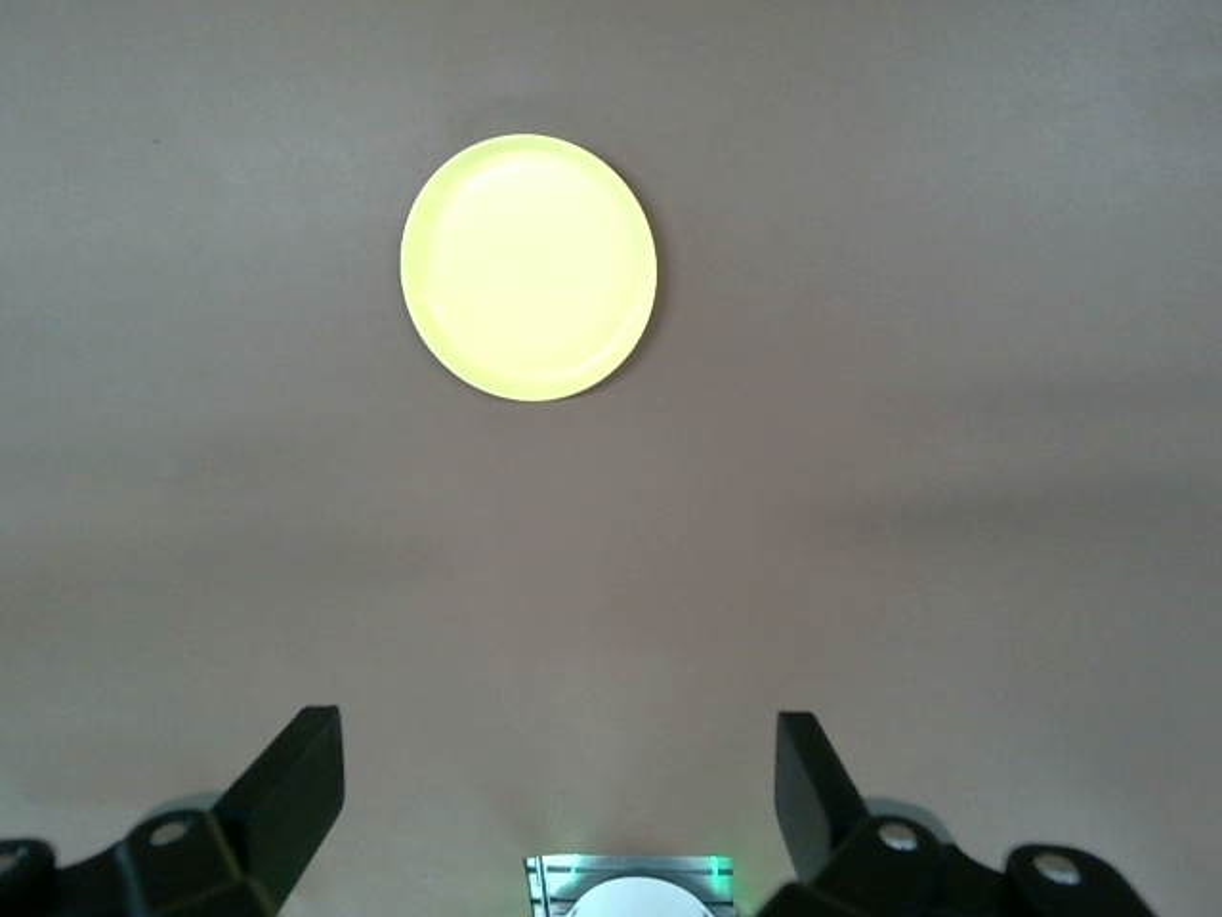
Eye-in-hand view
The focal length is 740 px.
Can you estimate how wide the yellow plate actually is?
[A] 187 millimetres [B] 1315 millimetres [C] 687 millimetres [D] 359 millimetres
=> [A] 187 millimetres
